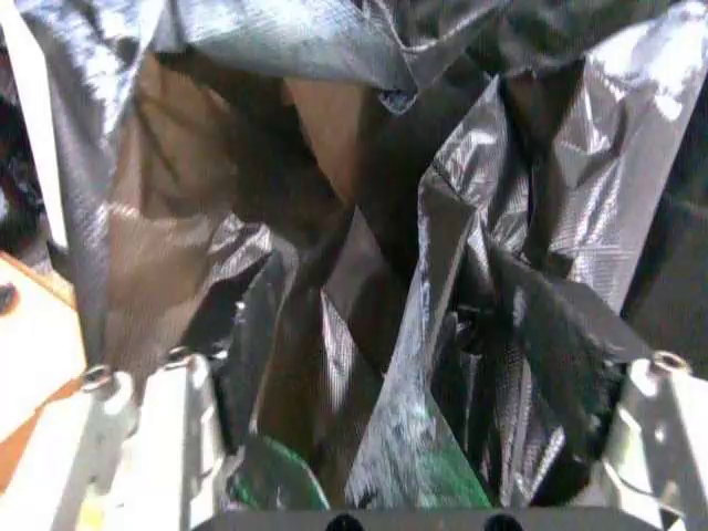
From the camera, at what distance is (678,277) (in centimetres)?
23.0

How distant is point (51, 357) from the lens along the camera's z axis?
518mm

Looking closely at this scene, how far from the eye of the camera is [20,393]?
477 millimetres

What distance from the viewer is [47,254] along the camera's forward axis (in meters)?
0.69

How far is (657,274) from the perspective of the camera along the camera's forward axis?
233mm

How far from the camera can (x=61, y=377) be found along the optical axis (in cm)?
50.3
